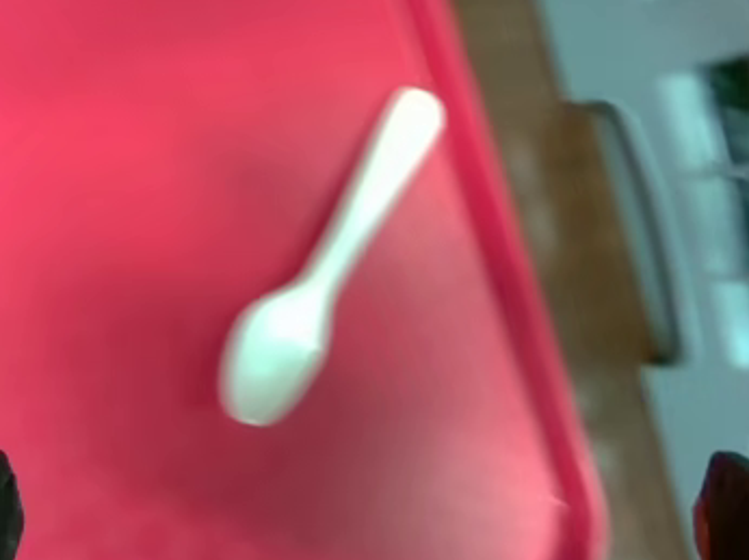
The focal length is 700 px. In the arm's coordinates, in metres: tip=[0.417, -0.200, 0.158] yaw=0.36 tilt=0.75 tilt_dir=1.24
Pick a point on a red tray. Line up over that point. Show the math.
Red tray: at (44, 57)
Spot straight below the gripper: (108, 379)
Error right in the image: about -0.025 m
Error up in the image: about 0.107 m
Image right, in the arm's axes = (cos(yaw), sin(yaw)) = (cos(0.36), sin(0.36)) = (0.936, 0.352)
Image up, in the arm's axes = (-sin(yaw), cos(yaw)) = (-0.352, 0.936)
Move = error right * image right + error up * image up = -0.025 * (0.936, 0.352) + 0.107 * (-0.352, 0.936) = (-0.061, 0.091) m
New position = tip + move = (0.417, -0.200) + (-0.061, 0.091) = (0.356, -0.109) m
Distance to move = sqrt((-0.061)^2 + 0.091^2) = 0.110 m
Lined up before the move (within 0.02 m)? 0.110 >= 0.02, so no
